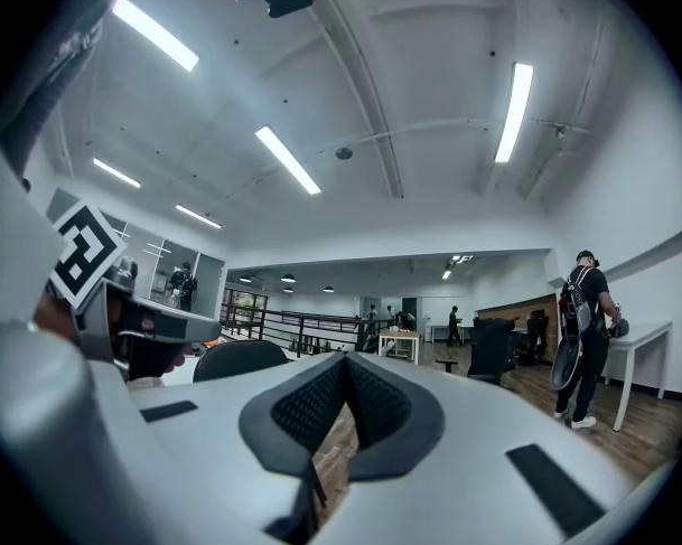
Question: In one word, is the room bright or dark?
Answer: Bright

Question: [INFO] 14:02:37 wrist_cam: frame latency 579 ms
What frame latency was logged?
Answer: 579 ms

Question: distance camera point (319, 232)
Roughly is fine. Don't use digits.
Answer: Three hundred ninety-one centimetres.

Question: For this image, determine the depth of the backrest at (239, 359). Roughly is fine. Don't use digits.
Answer: Fifty-six centimetres.

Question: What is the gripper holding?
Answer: The gripper isn't holding anything.

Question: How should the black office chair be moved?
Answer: Roll it gently by its backrest.

